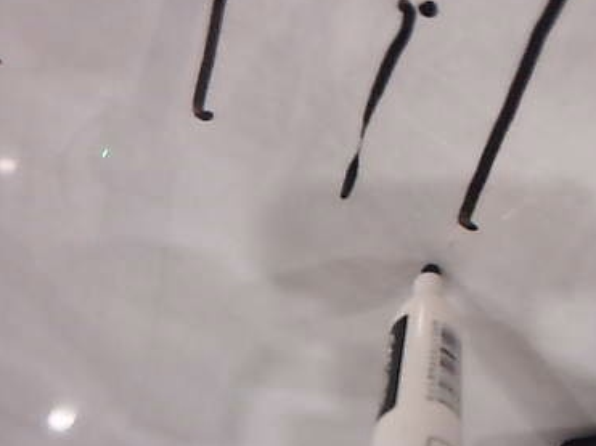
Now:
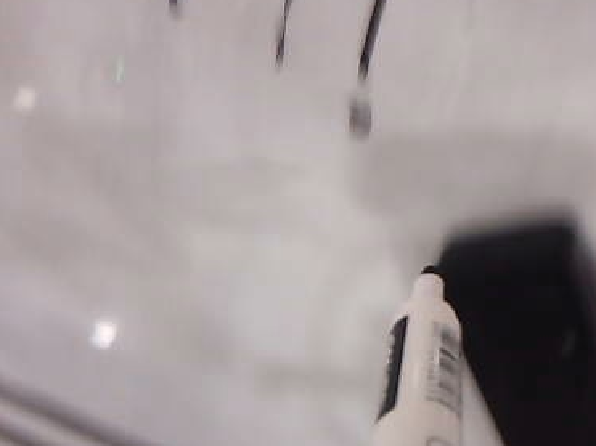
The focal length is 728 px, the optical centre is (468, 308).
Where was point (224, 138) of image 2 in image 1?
[258, 295]
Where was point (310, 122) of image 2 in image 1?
[384, 281]
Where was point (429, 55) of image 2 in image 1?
[569, 203]
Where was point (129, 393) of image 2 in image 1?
out of view
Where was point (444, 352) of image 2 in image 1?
moved
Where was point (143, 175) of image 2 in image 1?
[140, 335]
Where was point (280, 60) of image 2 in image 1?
[349, 200]
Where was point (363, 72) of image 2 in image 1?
[468, 221]
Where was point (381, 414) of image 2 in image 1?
on the gripper
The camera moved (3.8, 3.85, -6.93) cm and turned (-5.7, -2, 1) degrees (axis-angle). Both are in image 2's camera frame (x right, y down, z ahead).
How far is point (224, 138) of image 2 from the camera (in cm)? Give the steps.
In image 1: (258, 295)
Lens distortion: small
Without the rotation = (258, 295) rotated by (5.7, 2, -1) degrees = (283, 226)
Disparity in y = 226 - 138 = 88 px
Pixels from centre = 226 - 308 = -82 px
Depth = (focal length * move down - pixels from centre * move ahead) / disparity = (728 * 3.85 - (-82) * (-6.93)) / 88 = (2802.8 - 568.26) / 88 = 2234.54 / 88 = 25.4 cm
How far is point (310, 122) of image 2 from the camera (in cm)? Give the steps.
In image 1: (384, 281)
Lens distortion: small
Without the rotation = (384, 281) rotated by (5.7, 2, -1) degrees = (408, 209)
Disparity in x = 408 - 310 = 98 px
Pixels from centre = 408 - 468 = -60 px
Depth = (focal length * move right - pixels from centre * move ahead) / disparity = (728 * 3.8 - (-60) * (-6.93)) / 98 = (2766.4 - 415.8) / 98 = 2350.6 / 98 = 24.0 cm
